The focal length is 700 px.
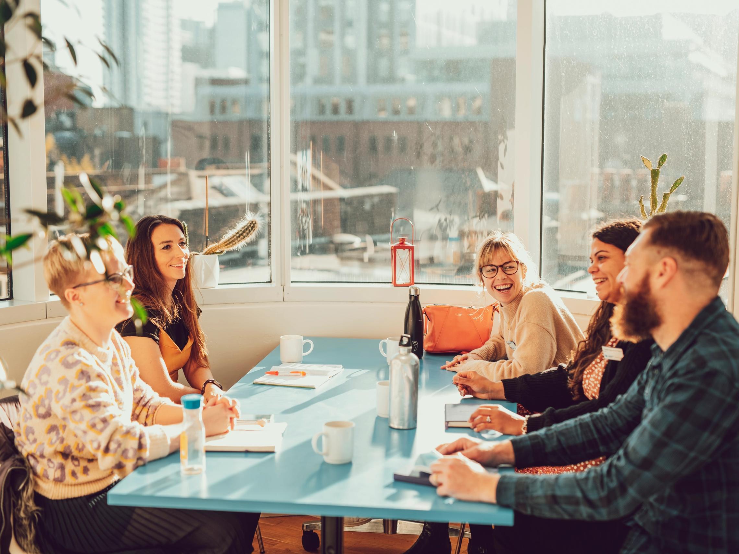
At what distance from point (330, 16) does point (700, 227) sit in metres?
2.79

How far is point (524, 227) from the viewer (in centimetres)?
350

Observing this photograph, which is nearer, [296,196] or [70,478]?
[70,478]

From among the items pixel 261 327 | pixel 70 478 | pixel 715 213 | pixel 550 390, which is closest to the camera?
pixel 70 478

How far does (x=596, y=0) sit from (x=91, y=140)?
246cm

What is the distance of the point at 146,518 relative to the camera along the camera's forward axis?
5.72ft

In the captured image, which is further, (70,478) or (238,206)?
(238,206)

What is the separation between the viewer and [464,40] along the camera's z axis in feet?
12.0

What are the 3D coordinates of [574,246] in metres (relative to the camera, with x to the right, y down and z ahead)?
(1.01, -0.15, 3.43)

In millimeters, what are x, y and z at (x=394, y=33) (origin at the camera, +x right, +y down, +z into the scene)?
(131, -1298, 3713)

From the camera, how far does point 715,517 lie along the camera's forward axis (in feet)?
4.46

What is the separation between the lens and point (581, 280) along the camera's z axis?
3.41 m

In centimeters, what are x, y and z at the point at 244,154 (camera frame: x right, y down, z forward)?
(-66, -64, 367)

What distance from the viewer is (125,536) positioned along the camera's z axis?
1748 millimetres

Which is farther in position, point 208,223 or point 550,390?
point 208,223

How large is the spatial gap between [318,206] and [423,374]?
140 cm

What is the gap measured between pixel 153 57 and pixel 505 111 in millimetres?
1790

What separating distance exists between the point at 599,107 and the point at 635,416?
2023 millimetres

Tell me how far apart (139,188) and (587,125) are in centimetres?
220

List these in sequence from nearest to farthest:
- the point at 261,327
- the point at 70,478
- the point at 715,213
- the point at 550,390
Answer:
1. the point at 70,478
2. the point at 550,390
3. the point at 715,213
4. the point at 261,327

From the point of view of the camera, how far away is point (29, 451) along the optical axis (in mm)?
1742

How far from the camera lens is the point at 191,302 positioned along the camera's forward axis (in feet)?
9.59

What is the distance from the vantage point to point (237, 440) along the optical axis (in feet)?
5.98
